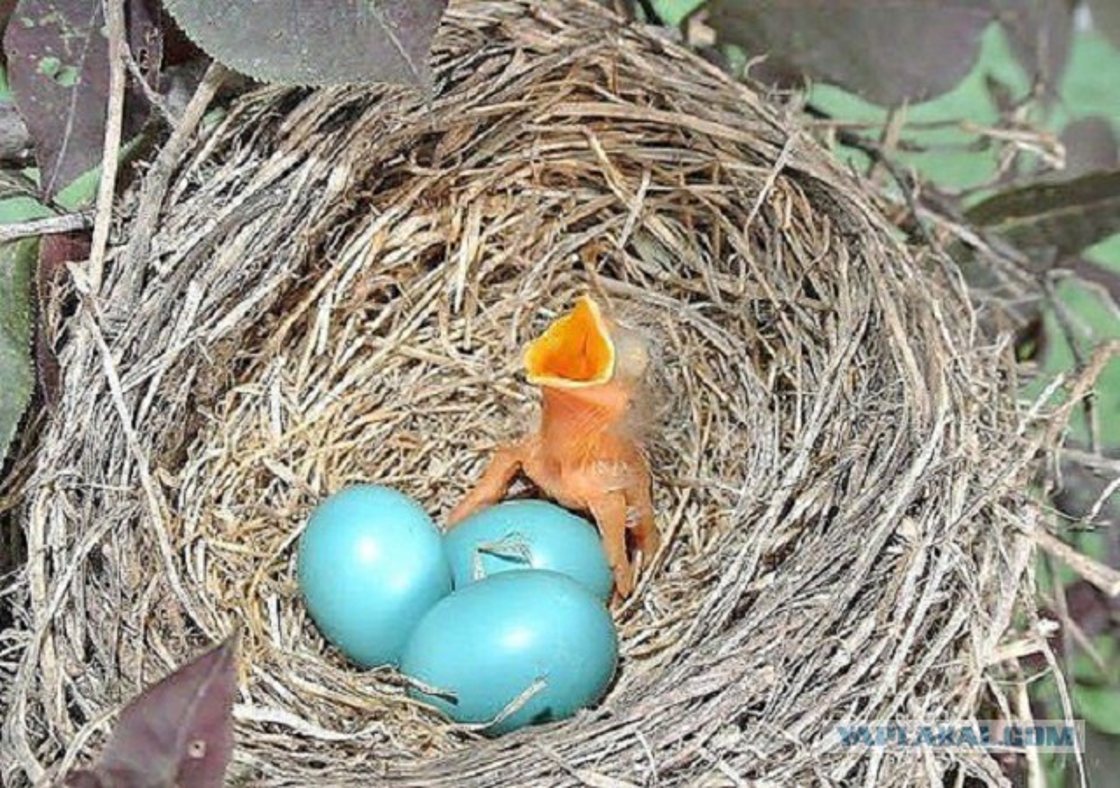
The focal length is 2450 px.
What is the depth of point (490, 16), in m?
0.338
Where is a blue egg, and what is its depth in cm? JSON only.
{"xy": [513, 650], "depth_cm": 30.4}
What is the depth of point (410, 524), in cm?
32.4
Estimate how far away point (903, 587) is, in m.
0.300
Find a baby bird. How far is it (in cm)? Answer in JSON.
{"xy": [581, 436], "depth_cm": 34.2}
